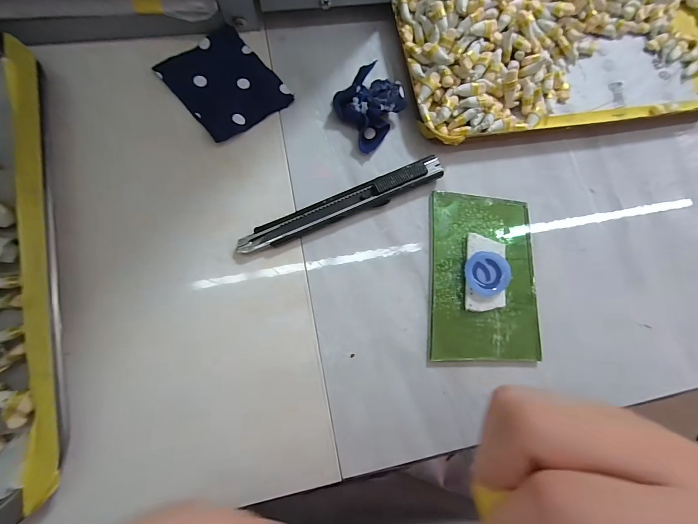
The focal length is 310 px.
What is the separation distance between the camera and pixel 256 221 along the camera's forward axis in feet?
0.634

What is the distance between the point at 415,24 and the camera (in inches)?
8.25

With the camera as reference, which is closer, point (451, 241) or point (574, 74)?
point (451, 241)

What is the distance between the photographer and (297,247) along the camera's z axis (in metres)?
0.194

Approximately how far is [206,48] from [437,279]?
212 millimetres

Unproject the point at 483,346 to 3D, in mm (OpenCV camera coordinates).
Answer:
(81, 51, 188)

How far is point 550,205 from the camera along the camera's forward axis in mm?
213

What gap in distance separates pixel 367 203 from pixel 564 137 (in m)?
0.152

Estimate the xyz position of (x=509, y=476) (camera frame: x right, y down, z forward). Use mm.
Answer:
(49, 66, 96)

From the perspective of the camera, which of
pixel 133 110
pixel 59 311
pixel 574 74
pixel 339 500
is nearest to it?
pixel 59 311

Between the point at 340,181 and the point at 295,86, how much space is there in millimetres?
72

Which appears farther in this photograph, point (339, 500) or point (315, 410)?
point (339, 500)

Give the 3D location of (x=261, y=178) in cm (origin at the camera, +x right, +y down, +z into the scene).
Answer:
(-5.6, -5.3, 19.9)

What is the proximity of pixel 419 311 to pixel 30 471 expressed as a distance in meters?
0.207

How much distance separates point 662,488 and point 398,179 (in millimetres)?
166

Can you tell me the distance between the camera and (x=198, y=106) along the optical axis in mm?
200

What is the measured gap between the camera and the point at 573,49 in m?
0.222

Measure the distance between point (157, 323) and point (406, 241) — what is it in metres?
0.152

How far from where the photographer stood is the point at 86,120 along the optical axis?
18.0cm

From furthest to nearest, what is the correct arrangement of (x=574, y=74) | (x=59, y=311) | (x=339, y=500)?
1. (x=339, y=500)
2. (x=574, y=74)
3. (x=59, y=311)

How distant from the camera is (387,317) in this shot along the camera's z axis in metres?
0.190

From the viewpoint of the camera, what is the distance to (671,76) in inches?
9.18
